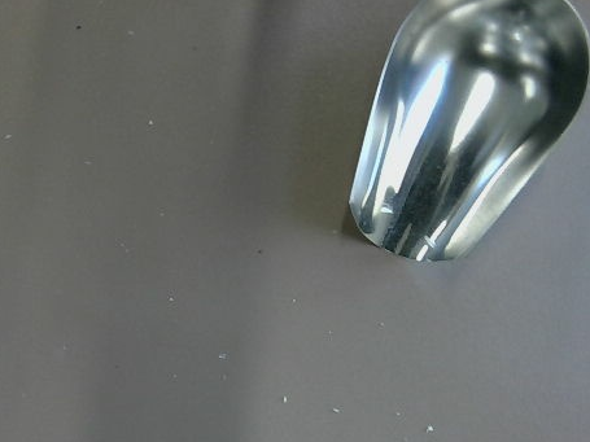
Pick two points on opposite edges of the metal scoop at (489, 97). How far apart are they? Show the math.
Physical span ≈ 9.7 cm
Endpoints: (386, 60), (568, 126)
Span in the image = √((568 - 386)² + (126 - 60)²) = 194 px
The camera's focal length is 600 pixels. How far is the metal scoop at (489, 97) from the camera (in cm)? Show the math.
Distance from the camera = focal length × physical span / span in the image = 600 × 9.7 / 194 = 30.0 cm
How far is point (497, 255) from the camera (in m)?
0.335
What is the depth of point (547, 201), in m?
0.334
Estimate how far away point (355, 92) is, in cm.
34.1
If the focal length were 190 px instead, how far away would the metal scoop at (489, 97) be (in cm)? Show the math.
Distance from the camera = focal length × physical span / span in the image = 190 × 9.7 / 194 = 9.5 cm
